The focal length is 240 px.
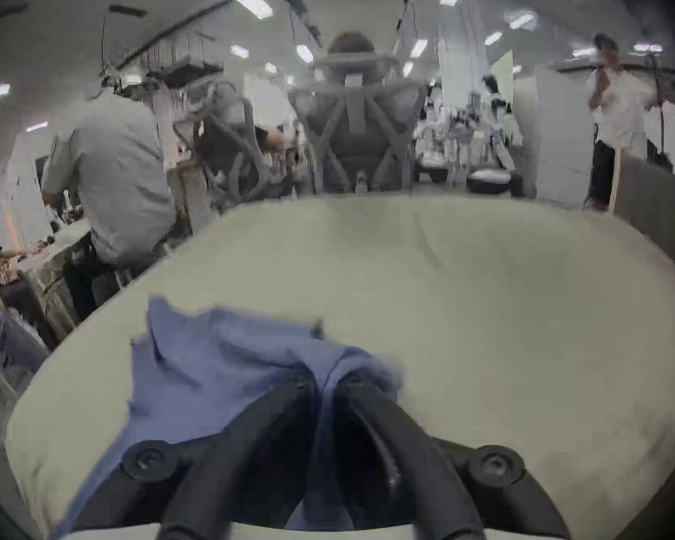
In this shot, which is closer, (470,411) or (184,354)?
(470,411)

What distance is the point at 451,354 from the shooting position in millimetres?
261

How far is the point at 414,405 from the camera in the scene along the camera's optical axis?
212 mm

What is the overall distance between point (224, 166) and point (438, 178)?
3.063m

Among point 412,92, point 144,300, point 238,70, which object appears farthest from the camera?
point 238,70

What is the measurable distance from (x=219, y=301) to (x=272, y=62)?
8.010 m

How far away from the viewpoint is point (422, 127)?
9.652 feet

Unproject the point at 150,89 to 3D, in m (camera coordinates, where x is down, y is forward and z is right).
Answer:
(-5.061, 3.895, -5.139)

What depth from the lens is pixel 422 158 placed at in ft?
10.565

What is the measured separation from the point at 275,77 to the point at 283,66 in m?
0.444

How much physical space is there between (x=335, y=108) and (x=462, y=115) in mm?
2371

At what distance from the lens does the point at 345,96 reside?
0.678m

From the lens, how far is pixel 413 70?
65.3 centimetres

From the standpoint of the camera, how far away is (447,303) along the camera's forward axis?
0.340m

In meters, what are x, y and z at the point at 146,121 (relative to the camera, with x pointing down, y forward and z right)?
(-0.546, 0.562, -0.689)

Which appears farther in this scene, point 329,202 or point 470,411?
point 329,202

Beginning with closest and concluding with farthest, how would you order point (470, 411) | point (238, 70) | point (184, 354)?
1. point (470, 411)
2. point (184, 354)
3. point (238, 70)

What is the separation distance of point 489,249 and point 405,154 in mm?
655

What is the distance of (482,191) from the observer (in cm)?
240.7

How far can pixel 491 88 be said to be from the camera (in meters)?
1.851

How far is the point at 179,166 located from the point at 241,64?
6397mm

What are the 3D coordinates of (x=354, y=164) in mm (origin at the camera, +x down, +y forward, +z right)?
(-451, 951, 77)

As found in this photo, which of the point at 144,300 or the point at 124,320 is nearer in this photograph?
the point at 124,320
